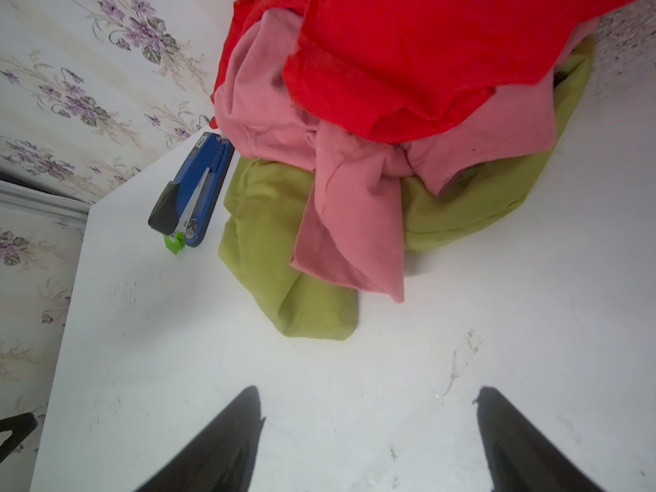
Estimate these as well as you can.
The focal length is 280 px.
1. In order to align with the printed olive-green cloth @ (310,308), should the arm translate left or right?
Left!
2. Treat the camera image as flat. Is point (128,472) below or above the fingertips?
Point (128,472) appears below the fingertips in the camera image.
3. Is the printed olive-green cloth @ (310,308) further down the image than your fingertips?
No.
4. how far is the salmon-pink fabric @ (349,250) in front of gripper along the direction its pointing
About 11.3 cm, forward only.
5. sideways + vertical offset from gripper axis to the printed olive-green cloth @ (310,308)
It's 4.4 cm to the left and 6.1 cm down in the gripper's frame.
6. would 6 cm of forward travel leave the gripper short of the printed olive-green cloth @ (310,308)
Yes
